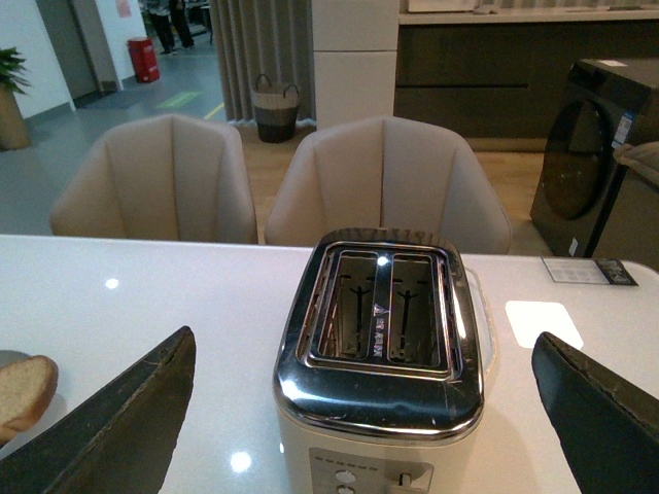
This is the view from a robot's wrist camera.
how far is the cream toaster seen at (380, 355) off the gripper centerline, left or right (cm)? right by 3
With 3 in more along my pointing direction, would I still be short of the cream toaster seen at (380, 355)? yes
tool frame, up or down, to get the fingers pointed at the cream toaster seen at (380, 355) down
